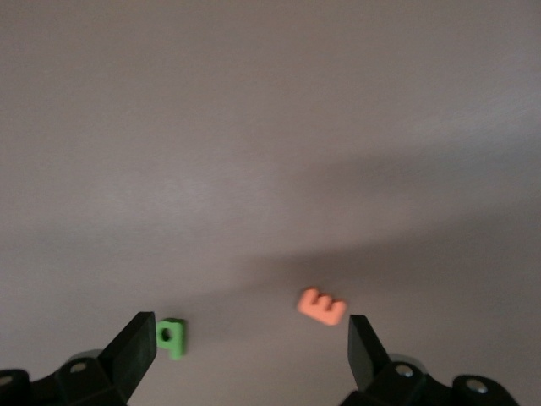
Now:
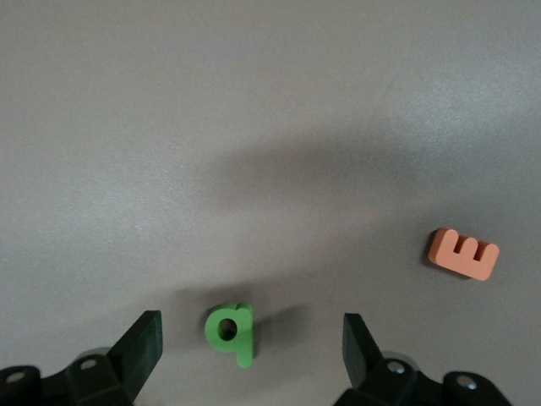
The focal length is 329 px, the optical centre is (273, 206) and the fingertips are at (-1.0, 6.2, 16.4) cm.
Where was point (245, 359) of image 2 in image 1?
[176, 354]
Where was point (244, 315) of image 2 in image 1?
[178, 327]
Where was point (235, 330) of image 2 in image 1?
[173, 335]
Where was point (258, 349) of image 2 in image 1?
[187, 349]
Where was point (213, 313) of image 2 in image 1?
[158, 323]
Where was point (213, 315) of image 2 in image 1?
[158, 324]
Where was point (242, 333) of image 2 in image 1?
[176, 338]
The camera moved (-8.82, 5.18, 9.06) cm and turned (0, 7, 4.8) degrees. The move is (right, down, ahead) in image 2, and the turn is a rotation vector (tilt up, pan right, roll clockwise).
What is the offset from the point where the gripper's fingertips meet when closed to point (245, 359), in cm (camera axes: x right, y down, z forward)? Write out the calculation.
Match in image 1: (176, 354)
Lens distortion: small
With the camera's turn undone = (176, 354) rotated by (0, -7, -4.8) degrees = (144, 370)
Parallax in x = 144 - 245 = -101 px
Pixels from centre = 144 - 273 = -129 px
Depth = (focal length × move right - pixels from centre × move ahead) / parallax = (329 × (-8.82) - (-129) × 9.06) / (-101) = (-2901.78 - (-1168.74)) / (-101) = -1733.04 / (-101) = 17.2 cm
Right of the camera = (x - centre x) × depth / focal length = (245 - 273) × 17.2 / 329 = -1.5 cm
Down from the camera = (y - centre y) × depth / focal length = (359 - 206) × 17.2 / 329 = 8.0 cm
From the fingertips = (right, down, depth) - fingertips = (-1.5, 8.0, 17.2) - (-1.0, 6.2, 16.4) = (-0.5, 1.8, 0.8) cm
If I closed now, would that point be between the fingertips? no
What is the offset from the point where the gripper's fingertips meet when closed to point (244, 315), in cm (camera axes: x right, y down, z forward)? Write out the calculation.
Match in image 1: (178, 327)
Lens distortion: small
With the camera's turn undone = (178, 327) rotated by (0, -7, -4.8) degrees = (144, 342)
Parallax in x = 144 - 244 = -100 px
Pixels from centre = 144 - 273 = -129 px
Depth = (focal length × move right - pixels from centre × move ahead) / parallax = (329 × (-8.82) - (-129) × 9.06) / (-100) = (-2901.78 - (-1168.74)) / (-100) = -1733.04 / (-100) = 17.3 cm
Right of the camera = (x - centre x) × depth / focal length = (244 - 273) × 17.3 / 329 = -1.5 cm
Down from the camera = (y - centre y) × depth / focal length = (315 - 206) × 17.3 / 329 = 5.7 cm
From the fingertips = (right, down, depth) - fingertips = (-1.5, 5.7, 17.3) - (-1.0, 6.2, 16.4) = (-0.5, -0.5, 0.9) cm
If I closed now, would that point be between the fingertips? maybe
